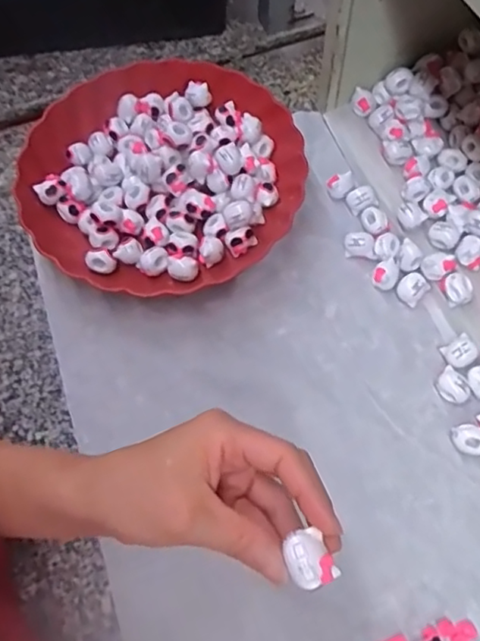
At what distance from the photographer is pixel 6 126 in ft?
1.87

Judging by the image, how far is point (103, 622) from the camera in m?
0.40

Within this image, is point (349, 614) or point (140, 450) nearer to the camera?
point (140, 450)

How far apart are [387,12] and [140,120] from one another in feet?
0.79

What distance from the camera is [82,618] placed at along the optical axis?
40.4 cm

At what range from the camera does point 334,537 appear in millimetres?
283

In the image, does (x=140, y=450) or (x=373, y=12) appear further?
(x=373, y=12)

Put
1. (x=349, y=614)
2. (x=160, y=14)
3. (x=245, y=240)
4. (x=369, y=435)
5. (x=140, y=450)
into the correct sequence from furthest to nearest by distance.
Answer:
(x=160, y=14) → (x=245, y=240) → (x=369, y=435) → (x=349, y=614) → (x=140, y=450)

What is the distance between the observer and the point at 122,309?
19.18 inches

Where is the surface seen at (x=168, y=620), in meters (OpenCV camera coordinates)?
(-0.048, 0.200, 0.402)

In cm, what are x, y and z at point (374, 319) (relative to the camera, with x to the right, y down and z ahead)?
(11.1, -0.1, 47.9)

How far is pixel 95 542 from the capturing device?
421mm

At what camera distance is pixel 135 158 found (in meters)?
0.50

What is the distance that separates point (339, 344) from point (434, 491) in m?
0.13

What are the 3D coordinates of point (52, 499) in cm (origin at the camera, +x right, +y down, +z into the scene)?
(-9.5, 9.1, 30.3)

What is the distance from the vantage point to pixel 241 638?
15.57 inches

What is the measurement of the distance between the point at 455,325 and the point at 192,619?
29.3 cm

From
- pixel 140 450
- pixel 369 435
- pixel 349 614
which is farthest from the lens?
pixel 369 435

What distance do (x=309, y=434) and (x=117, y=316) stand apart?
183 millimetres

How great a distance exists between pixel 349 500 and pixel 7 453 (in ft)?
0.78

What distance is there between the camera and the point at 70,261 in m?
0.49

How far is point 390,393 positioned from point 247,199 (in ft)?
0.65

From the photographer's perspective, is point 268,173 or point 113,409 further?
point 268,173
